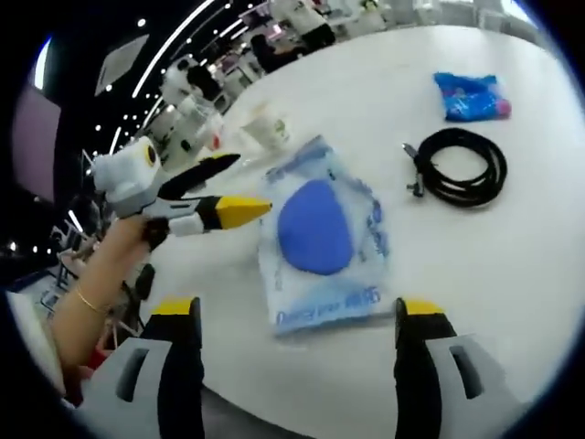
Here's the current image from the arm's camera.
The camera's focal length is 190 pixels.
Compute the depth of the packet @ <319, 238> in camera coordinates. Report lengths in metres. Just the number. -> 0.18
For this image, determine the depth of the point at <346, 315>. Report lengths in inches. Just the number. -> 5
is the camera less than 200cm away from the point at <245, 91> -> Yes
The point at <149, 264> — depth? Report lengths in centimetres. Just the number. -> 38
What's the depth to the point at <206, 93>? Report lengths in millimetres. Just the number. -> 2318
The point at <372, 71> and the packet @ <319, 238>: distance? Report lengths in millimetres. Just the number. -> 407
